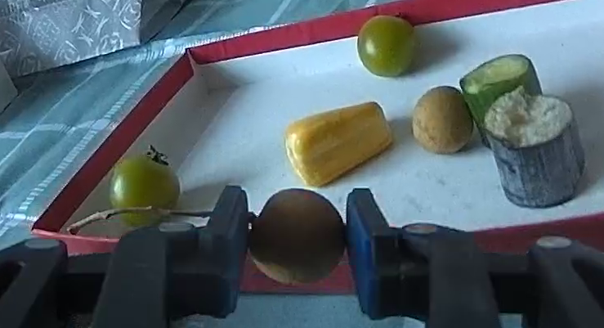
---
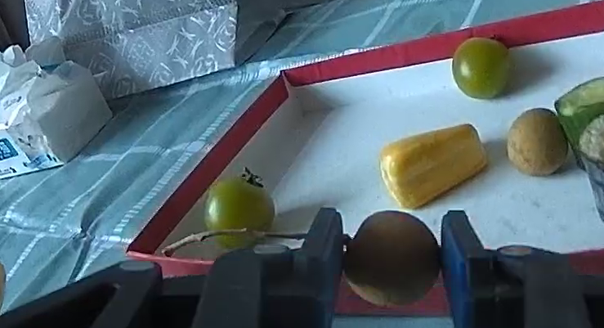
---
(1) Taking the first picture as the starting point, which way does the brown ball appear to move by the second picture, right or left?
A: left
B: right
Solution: B: right
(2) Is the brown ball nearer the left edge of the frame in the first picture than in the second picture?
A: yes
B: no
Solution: A: yes
